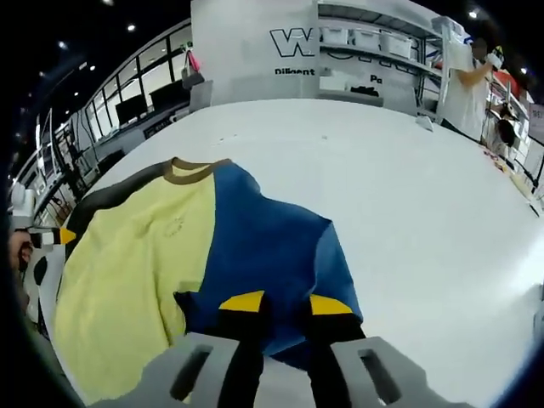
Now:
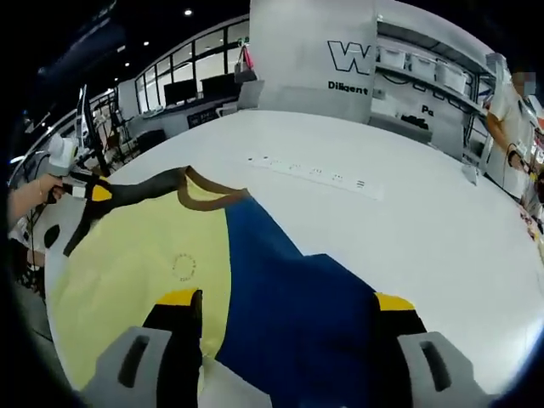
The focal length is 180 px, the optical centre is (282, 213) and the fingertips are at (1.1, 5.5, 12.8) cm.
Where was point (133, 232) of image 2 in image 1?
[128, 217]
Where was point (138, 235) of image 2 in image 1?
[134, 218]
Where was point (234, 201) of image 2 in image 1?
[219, 167]
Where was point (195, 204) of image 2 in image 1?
[184, 179]
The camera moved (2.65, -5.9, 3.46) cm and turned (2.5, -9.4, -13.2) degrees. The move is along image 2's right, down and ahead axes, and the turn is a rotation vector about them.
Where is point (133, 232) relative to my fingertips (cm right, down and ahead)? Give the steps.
In image 1: (128, 217)
Lens distortion: large, but it mostly cancels out here
With the camera's turn undone = (128, 217) rotated by (-2.5, 9.4, 13.2) degrees = (175, 196)
Disparity in x = 175 − 133 = 42 px
Pixels from centre = 175 − 282 = -107 px
Depth = (focal length × move right − pixels from centre × move ahead) ÷ disparity = (180 × 2.65 − (-107) × 3.46) ÷ 42 = (477 − (-370.22)) ÷ 42 = 847.22 ÷ 42 = 20.2 cm
Right of the camera ≈ -22.6 cm
Down from the camera ≈ 2.9 cm
Offset = (right, down, depth) − fingertips = (-22.6, 2.9, 20.2) − (1.1, 5.5, 12.8) = (-23.7, -2.6, 7.4) cm
Between the fingers? no
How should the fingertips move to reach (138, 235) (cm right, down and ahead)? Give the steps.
In image 1: (134, 218)
Lens distortion: large, but it mostly cancels out here
With the camera's turn undone = (134, 218) rotated by (-2.5, 9.4, 13.2) degrees = (179, 198)
Disparity in x = 179 − 138 = 41 px
Pixels from centre = 179 − 282 = -103 px
Depth = (focal length × move right − pixels from centre × move ahead) ÷ disparity = (180 × 2.65 − (-103) × 3.46) ÷ 41 = (477 − (-356.38)) ÷ 41 = 833.38 ÷ 41 = 20.3 cm
Right of the camera ≈ -21.5 cm
Down from the camera ≈ 3.4 cm
Offset = (right, down, depth) − fingertips = (-21.5, 3.4, 20.3) − (1.1, 5.5, 12.8) = (-22.6, -2.1, 7.5) cm
Between the fingers? no
